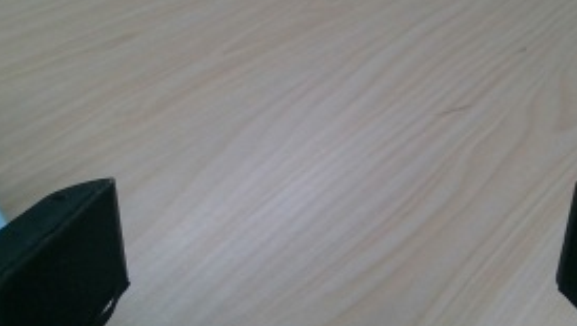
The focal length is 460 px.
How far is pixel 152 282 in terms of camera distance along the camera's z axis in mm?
211

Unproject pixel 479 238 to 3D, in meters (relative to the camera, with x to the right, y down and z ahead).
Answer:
(0.099, 0.039, 0.232)

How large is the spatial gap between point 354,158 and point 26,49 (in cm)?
23.1

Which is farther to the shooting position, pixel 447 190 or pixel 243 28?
pixel 243 28

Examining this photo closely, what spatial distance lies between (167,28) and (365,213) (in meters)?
0.198

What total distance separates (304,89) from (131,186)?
0.401 feet

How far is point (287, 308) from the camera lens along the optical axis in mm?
206

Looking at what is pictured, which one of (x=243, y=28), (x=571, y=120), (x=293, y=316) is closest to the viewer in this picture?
(x=293, y=316)

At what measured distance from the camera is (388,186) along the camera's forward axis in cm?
25.0

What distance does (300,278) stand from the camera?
0.707 ft

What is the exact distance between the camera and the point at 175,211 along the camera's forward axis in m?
0.236

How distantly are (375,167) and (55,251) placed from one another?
20.7 cm

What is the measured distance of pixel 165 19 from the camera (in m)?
0.334

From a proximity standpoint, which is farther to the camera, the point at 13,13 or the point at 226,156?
the point at 13,13

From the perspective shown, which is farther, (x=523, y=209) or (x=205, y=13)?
(x=205, y=13)

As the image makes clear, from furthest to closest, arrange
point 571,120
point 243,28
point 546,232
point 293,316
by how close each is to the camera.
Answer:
point 243,28 → point 571,120 → point 546,232 → point 293,316

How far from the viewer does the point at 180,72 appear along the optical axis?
0.985 ft

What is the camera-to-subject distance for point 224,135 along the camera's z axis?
269mm

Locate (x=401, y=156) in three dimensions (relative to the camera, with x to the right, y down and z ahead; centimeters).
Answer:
(6.6, -0.4, 26.4)

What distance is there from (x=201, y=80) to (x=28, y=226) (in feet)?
0.768

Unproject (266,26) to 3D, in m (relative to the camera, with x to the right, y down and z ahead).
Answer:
(-0.016, -0.099, 0.333)

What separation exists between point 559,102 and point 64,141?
31.0 cm

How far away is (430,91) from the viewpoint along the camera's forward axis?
29.8cm
